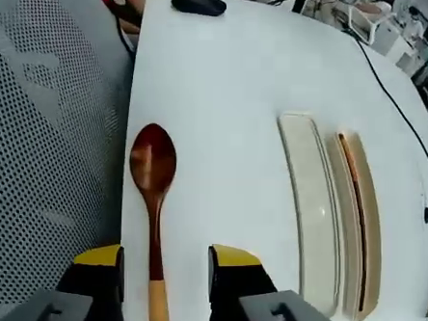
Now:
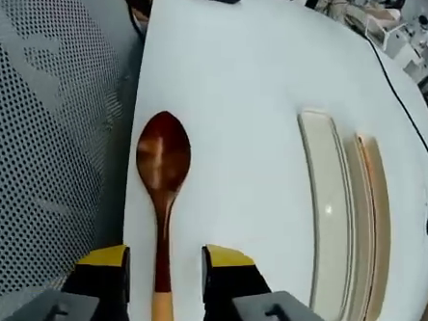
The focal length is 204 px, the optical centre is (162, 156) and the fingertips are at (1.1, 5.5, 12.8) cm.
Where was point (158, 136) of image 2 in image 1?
[148, 145]
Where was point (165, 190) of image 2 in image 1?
[155, 190]
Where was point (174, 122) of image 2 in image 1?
[162, 133]
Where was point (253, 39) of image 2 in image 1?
[236, 49]
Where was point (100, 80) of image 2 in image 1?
[95, 95]
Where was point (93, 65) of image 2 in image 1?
[88, 80]
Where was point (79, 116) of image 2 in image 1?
[78, 127]
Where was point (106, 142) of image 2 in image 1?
[105, 152]
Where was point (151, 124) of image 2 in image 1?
[142, 135]
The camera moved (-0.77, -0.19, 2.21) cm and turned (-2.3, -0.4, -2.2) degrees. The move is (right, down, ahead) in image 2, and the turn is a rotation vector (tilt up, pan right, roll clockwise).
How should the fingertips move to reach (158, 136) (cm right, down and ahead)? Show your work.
In image 1: (148, 145)
Lens distortion: small
With the camera's turn undone = (148, 145) rotated by (2.3, 0.4, 2.2) degrees = (150, 136)
Disparity in x = 150 − 158 = -8 px, too small to triangulate
Estimated depth ≈ 15.2 cm
Right of the camera = (x − centre x) × depth / focal length = (158 − 162) × 15.2 / 204 = -0.3 cm
Down from the camera = (y − centre y) × depth / focal length = (136 − 156) × 15.2 / 204 = -1.5 cm
Offset = (right, down, depth) − fingertips = (-0.3, -1.5, 15.2) − (1.1, 5.5, 12.8) = (-1.4, -7.0, 2.4) cm
If I closed now, would that point be between the fingertips? no
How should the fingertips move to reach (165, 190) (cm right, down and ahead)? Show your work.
In image 1: (155, 190)
Lens distortion: small
With the camera's turn undone = (155, 190) rotated by (2.3, 0.4, 2.2) degrees = (155, 181)
Disparity in x = 155 − 165 = -10 px
Pixels from centre = 155 − 162 = -7 px
Depth = (focal length × move right − pixels from centre × move ahead) / disparity = (204 × (-0.77) − (-7) × 2.21) / (-10) = (-157.08 − (-15.47)) / (-10) = -141.61 / (-10) = 14.2 cm
Right of the camera = (x − centre x) × depth / focal length = (165 − 162) × 14.2 / 204 = 0.2 cm
Down from the camera = (y − centre y) × depth / focal length = (190 − 156) × 14.2 / 204 = 2.4 cm
Offset = (right, down, depth) − fingertips = (0.2, 2.4, 14.2) − (1.1, 5.5, 12.8) = (-0.9, -3.1, 1.4) cm
If I closed now, would that point be between the fingertips? no
